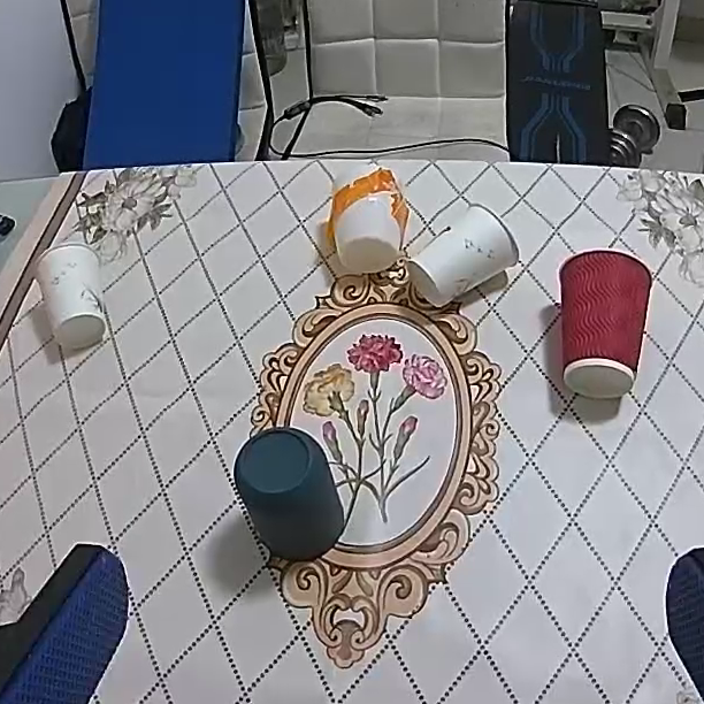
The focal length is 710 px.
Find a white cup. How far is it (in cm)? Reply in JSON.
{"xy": [464, 254], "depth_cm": 63.7}
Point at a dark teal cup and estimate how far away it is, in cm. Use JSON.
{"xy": [288, 496], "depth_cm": 45.8}
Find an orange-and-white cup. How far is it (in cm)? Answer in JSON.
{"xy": [368, 220], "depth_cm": 65.9}
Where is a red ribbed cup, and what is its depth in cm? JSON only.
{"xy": [604, 323], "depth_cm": 57.0}
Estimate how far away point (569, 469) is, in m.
0.567
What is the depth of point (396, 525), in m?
0.546
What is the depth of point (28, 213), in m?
0.797
